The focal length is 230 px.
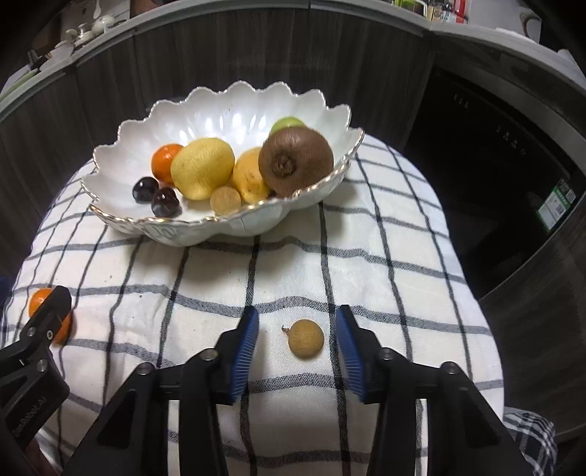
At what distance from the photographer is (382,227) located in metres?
0.205

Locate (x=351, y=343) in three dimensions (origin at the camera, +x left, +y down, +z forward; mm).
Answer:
(-23, 38, 86)

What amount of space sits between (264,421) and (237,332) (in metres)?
0.067

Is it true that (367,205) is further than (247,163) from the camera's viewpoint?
Yes

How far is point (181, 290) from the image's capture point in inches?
6.05

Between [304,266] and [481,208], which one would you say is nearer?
[304,266]

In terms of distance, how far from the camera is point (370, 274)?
0.173 m

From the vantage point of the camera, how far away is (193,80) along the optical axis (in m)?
0.535

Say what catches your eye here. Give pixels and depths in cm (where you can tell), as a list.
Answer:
- white scalloped bowl (121, 146): 18.8 cm
- loose longan (306, 338): 12.4 cm
- dark appliance (494, 164)

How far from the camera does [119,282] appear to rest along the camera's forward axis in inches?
5.83

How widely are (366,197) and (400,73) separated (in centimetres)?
63.5

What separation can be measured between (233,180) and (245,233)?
0.065 meters

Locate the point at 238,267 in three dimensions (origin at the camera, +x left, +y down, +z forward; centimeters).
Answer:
(4.5, 1.2, 17.0)

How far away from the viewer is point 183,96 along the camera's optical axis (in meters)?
0.579

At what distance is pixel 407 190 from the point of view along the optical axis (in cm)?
24.5

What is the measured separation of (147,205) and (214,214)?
0.256 feet

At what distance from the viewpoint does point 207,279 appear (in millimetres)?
161

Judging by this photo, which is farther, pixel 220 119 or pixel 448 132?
pixel 448 132
